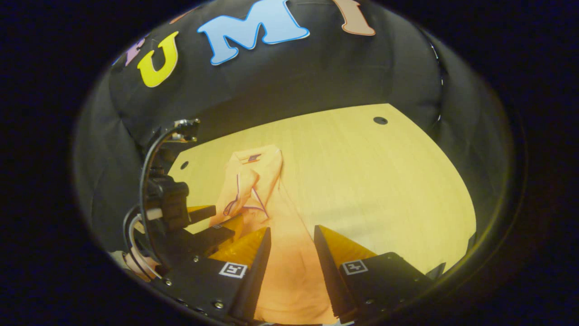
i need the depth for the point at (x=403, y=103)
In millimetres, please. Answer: roughly 506 mm
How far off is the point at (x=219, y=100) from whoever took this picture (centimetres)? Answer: roughly 48.6 cm
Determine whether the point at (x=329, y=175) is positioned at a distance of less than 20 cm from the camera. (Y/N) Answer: N
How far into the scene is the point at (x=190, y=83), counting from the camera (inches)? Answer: roughly 15.4 in
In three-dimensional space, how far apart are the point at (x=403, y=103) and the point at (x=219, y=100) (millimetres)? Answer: roughly 869 mm
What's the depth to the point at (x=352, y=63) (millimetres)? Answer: roughly 379 mm
